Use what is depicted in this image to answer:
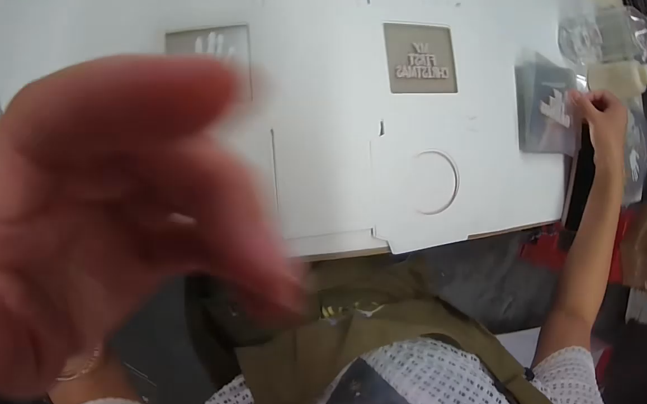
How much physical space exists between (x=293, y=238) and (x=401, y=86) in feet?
0.627

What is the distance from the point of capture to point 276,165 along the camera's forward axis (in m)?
0.324

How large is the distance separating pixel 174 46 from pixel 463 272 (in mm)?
1307

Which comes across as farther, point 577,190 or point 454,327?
point 577,190

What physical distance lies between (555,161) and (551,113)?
8.2 centimetres

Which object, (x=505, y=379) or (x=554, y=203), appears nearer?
(x=505, y=379)

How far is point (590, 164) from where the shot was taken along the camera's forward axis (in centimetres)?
37.5

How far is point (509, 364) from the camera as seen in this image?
26.0 cm

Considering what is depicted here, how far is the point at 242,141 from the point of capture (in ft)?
1.016

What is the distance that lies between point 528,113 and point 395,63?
0.630 ft

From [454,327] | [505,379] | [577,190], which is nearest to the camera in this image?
[505,379]

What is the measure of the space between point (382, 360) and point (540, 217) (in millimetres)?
303

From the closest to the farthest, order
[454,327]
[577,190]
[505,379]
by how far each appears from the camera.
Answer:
[505,379] → [454,327] → [577,190]

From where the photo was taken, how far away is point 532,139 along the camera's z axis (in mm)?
381

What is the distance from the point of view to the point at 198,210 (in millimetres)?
80

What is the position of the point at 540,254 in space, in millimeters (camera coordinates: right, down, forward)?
(944, 240, 1278)

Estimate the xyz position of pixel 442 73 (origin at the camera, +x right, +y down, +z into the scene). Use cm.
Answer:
(13.4, -14.2, 35.0)

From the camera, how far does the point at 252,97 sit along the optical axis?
31.0cm

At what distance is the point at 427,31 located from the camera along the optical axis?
33.6 centimetres

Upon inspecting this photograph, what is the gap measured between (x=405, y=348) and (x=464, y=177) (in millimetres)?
201

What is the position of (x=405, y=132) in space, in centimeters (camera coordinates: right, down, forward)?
(8.6, -7.2, 35.0)

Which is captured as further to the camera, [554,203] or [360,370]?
[554,203]

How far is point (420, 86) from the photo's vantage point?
34.5 cm
